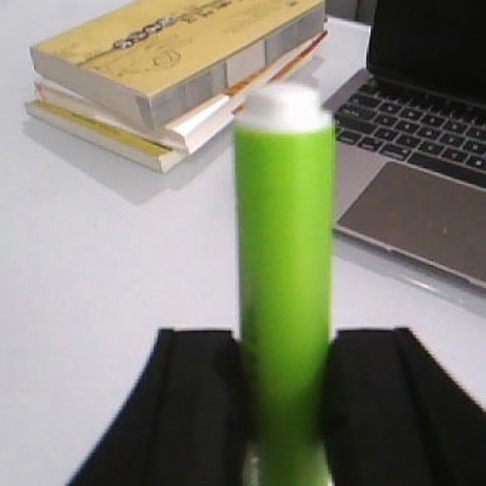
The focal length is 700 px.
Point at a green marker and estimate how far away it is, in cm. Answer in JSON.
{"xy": [282, 130], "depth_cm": 9.0}
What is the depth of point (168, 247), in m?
0.475
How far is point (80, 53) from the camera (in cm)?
55.7
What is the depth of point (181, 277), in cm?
45.4
